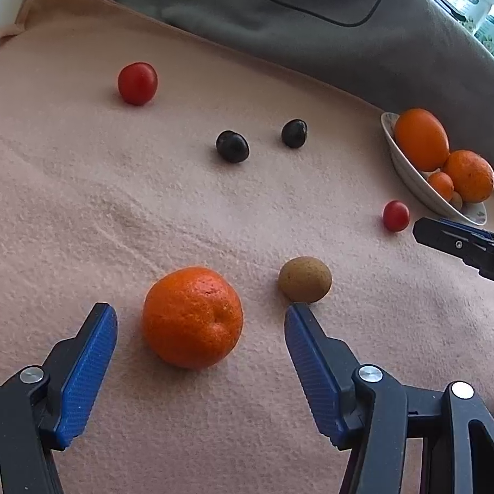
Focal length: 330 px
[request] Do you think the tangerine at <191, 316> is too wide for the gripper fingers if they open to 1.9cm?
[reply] Yes
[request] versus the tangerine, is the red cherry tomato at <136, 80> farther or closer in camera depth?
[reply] farther
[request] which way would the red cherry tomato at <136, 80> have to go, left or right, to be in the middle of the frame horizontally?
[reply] right
